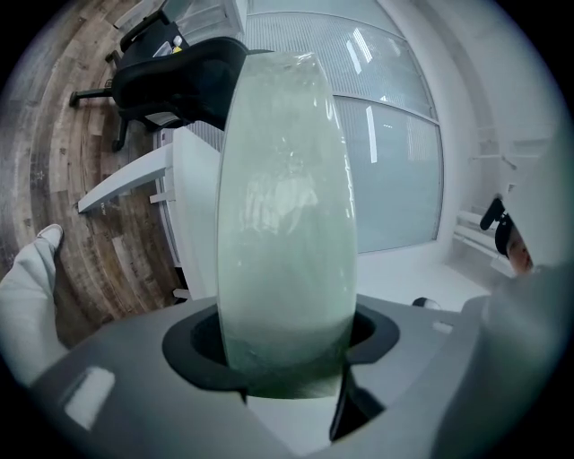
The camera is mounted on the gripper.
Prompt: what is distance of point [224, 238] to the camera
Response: 6.8 centimetres

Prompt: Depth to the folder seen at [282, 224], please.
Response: 6.9 centimetres

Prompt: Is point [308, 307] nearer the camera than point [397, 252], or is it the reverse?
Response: Point [308, 307]

